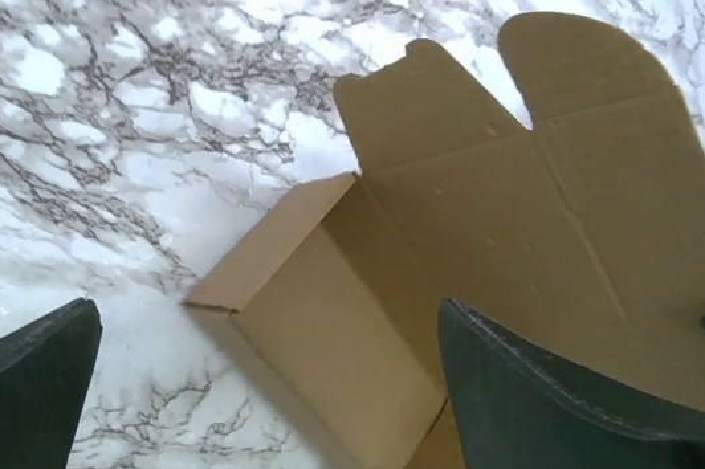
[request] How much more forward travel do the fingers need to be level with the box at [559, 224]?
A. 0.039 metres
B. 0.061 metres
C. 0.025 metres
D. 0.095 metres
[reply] B. 0.061 metres
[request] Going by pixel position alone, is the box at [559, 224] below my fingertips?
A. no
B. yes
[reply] A. no
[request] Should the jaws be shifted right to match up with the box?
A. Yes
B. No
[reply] A. Yes
